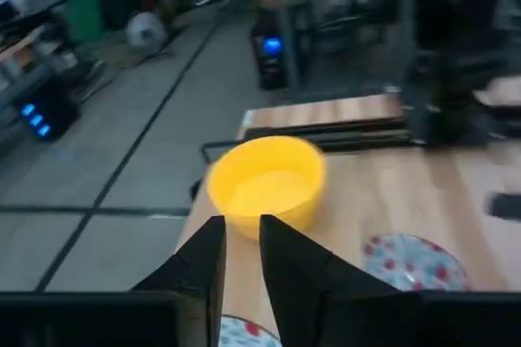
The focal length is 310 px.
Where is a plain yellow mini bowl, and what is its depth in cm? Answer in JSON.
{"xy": [267, 188], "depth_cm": 33.7}
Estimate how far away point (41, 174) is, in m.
2.696
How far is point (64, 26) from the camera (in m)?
3.895
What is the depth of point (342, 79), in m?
2.217
